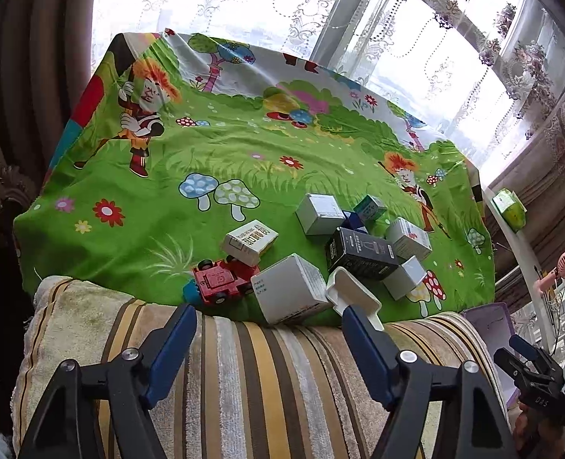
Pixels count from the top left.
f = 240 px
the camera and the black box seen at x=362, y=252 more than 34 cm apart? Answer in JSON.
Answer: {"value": false}
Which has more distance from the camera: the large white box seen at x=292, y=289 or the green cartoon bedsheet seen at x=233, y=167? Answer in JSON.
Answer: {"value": "green cartoon bedsheet"}
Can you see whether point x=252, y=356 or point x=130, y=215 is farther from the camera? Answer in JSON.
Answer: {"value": "point x=130, y=215"}
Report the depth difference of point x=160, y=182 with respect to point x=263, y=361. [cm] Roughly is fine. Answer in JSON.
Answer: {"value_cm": 13}
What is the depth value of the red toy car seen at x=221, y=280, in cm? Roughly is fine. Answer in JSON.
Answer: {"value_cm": 19}
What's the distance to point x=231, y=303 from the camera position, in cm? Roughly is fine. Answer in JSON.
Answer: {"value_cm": 19}
